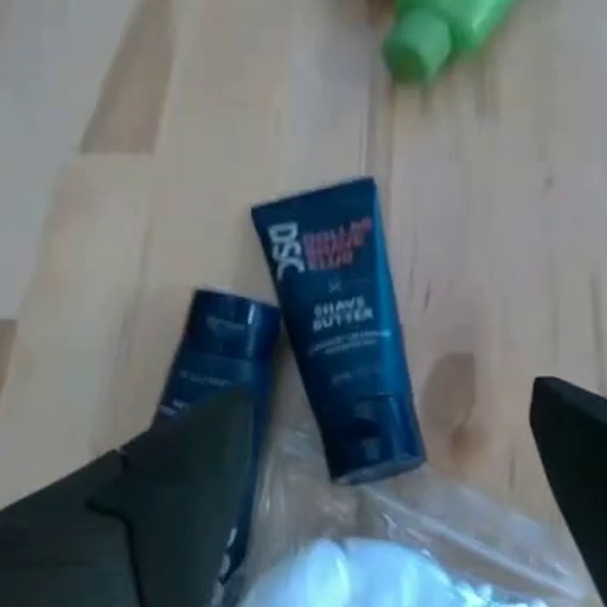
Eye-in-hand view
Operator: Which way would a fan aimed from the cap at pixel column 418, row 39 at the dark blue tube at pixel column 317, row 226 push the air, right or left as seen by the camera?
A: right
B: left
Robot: B: left
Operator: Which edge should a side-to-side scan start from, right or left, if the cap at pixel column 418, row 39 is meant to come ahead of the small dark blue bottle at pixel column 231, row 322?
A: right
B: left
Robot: A: right
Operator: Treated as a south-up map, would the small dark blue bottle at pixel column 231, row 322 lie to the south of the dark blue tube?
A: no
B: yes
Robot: A: no
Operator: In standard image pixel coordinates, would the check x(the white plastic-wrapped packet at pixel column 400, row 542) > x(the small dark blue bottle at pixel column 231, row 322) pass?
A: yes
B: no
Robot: A: yes
